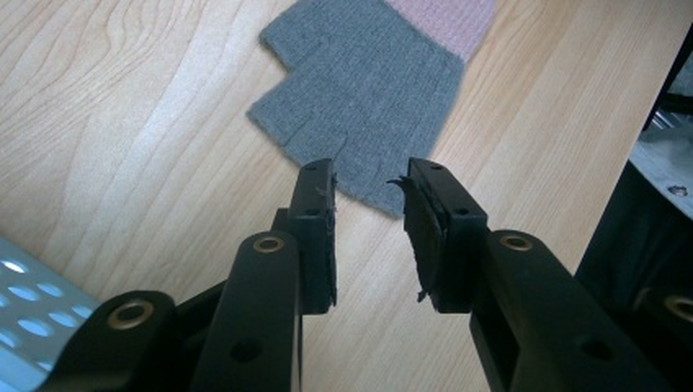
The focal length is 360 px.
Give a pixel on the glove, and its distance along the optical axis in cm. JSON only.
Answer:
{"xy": [368, 105], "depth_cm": 18.9}

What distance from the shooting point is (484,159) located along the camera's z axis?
208 mm

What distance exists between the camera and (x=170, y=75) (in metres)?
0.175

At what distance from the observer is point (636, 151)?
256 mm

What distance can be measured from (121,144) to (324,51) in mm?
109

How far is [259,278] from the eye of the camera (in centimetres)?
6.6

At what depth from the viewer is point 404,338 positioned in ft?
0.594

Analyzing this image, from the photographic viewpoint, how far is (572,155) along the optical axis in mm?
223

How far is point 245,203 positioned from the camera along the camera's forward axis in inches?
6.84

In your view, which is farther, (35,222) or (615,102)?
(615,102)

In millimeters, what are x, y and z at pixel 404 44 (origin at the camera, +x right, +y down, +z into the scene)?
(32, -84, 196)

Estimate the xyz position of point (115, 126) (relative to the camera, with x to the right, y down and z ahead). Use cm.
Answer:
(-10.9, -3.3, 16.6)

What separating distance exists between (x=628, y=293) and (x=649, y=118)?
5.07 inches

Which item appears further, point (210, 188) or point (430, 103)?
point (430, 103)

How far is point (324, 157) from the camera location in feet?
0.592

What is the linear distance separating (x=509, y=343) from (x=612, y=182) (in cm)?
21.5

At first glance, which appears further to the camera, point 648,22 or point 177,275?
point 648,22

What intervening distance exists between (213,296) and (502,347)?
0.195 ft
